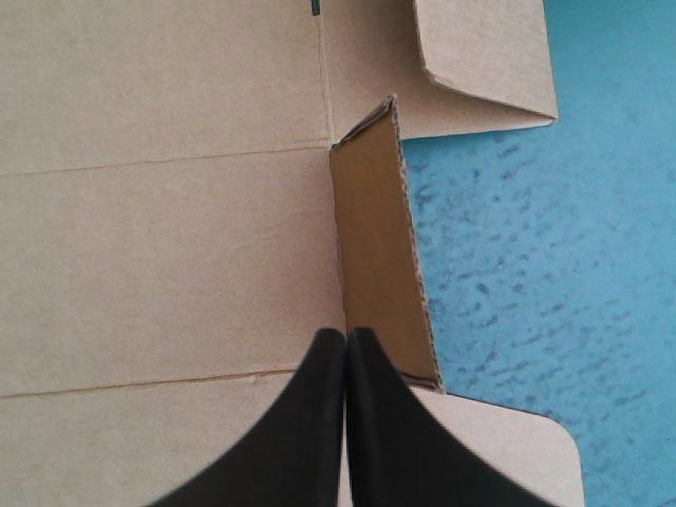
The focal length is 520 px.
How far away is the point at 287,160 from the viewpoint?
9.29 inches

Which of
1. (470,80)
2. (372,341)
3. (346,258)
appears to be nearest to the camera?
(372,341)

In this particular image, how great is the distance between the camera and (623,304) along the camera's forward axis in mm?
233

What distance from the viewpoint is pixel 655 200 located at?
237 mm

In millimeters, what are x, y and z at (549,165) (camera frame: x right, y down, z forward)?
(96, -29, 237)

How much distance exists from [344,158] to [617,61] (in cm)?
13.7

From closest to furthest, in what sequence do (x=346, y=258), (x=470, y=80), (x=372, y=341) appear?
1. (x=372, y=341)
2. (x=470, y=80)
3. (x=346, y=258)

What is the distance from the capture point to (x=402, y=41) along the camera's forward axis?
24.1 cm

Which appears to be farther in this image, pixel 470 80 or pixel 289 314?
pixel 289 314

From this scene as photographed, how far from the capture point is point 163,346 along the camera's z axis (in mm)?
229

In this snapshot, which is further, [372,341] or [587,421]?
[587,421]

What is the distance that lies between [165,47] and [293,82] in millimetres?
60

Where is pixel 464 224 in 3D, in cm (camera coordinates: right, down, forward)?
(5.7, -0.2, 23.5)

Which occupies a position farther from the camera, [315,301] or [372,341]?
[315,301]

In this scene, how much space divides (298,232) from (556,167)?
0.120 meters

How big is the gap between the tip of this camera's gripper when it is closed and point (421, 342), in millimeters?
41

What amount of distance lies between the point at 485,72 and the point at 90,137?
0.171 meters

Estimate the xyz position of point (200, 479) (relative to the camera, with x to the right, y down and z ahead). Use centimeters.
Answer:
(-1.7, 3.1, 6.5)

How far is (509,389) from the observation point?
230mm

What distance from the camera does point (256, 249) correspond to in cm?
23.3

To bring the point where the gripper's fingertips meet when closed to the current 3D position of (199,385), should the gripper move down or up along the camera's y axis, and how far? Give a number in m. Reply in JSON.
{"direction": "down", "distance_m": 0.035}

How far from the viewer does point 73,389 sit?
0.227 meters

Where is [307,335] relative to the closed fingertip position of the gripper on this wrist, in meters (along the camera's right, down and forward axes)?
(-0.014, 0.015, 0.108)

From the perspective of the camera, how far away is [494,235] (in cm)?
23.5

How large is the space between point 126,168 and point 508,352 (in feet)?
0.617

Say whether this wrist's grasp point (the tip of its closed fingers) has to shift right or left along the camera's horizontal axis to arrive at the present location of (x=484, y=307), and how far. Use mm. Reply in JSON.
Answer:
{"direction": "right", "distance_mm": 64}

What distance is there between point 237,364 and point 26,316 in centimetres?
9.3
